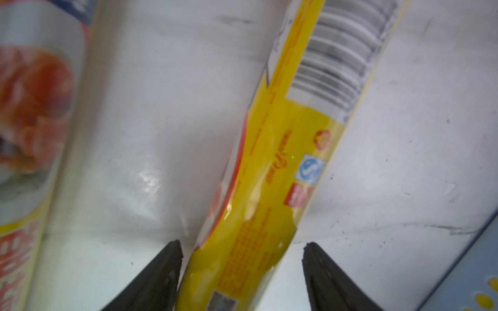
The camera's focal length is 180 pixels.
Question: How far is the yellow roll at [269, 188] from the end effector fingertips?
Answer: approx 5.3 cm

